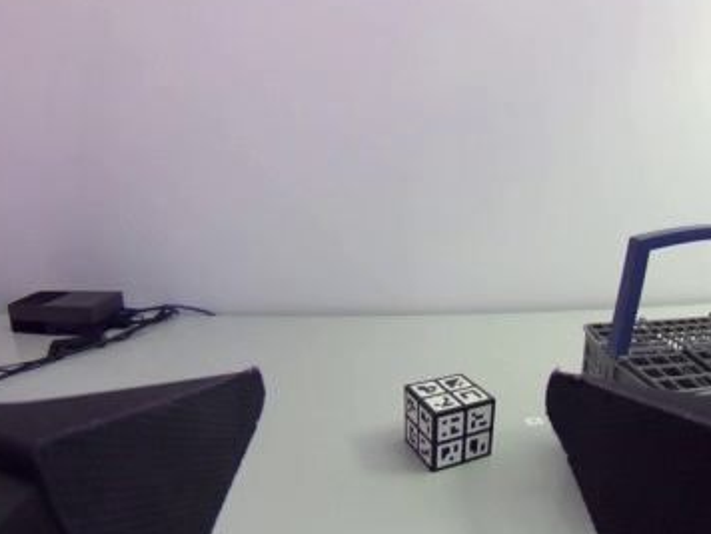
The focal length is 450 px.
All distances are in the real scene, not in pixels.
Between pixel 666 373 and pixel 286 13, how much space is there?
779 millimetres

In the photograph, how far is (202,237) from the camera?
0.81 meters

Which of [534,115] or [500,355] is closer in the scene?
[500,355]

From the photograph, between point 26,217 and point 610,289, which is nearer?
point 610,289

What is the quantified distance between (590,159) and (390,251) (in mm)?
404

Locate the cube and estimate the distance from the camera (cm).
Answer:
(448, 423), 35.0 cm

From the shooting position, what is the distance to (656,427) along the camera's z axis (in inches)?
2.28

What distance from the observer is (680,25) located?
645mm

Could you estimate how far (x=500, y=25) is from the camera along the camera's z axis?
2.263ft

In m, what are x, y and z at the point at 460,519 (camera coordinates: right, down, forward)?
(0.074, 0.189, 0.294)

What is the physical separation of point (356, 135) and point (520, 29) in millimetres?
354

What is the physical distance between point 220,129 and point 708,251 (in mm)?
1000

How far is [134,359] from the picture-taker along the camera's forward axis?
618mm

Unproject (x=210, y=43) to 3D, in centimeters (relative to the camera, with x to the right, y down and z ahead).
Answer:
(-27.6, -40.8, 73.4)

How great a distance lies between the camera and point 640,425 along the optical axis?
63 mm

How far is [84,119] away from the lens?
781mm

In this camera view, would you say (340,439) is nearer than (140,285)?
Yes

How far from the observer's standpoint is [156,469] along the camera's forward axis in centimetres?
6.4
